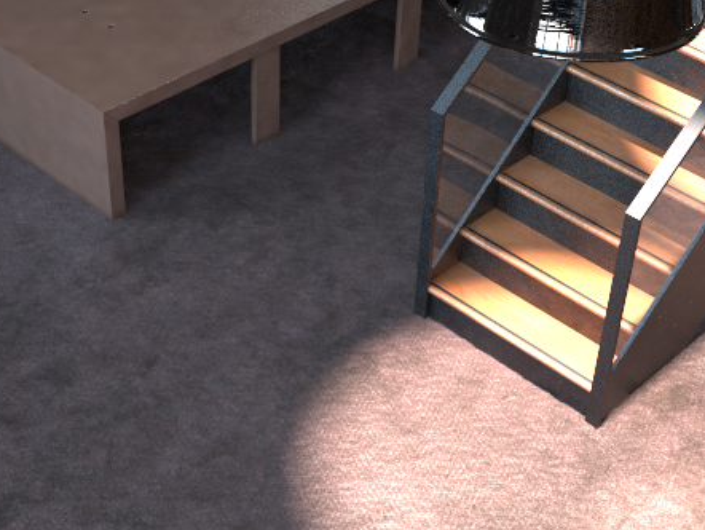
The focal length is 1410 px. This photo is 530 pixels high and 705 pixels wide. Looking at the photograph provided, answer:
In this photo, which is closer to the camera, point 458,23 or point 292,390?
point 458,23

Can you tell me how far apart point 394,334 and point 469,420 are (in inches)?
28.1

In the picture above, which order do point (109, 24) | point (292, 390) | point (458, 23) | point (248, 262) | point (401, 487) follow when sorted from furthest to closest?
point (109, 24), point (248, 262), point (292, 390), point (401, 487), point (458, 23)

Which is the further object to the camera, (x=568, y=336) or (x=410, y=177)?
(x=410, y=177)

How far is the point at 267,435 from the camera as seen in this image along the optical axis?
679 cm

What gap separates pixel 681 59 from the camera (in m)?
7.23

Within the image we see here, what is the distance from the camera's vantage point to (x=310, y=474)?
6.60 m

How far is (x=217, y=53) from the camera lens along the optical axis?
812cm

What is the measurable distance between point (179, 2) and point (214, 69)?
725 mm

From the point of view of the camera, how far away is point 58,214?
8088mm

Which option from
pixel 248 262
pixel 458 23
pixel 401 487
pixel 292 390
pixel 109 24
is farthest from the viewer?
pixel 109 24

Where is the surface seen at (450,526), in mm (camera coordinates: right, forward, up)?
(443, 6400, -1178)

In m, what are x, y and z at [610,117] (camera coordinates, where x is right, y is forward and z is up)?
(1.35, 7.40, 0.77)

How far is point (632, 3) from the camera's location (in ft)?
6.91

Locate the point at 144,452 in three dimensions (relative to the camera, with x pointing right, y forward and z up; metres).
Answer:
(-0.98, 6.68, -0.88)

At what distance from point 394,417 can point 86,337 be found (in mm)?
1656

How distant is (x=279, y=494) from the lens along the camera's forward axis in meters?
6.51

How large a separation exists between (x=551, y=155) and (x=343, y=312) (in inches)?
54.1

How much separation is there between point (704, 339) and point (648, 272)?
108 centimetres

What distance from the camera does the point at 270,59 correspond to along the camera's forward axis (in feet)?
27.7

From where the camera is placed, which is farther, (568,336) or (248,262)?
(248,262)

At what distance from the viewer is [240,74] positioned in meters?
9.35

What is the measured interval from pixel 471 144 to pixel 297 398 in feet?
5.04
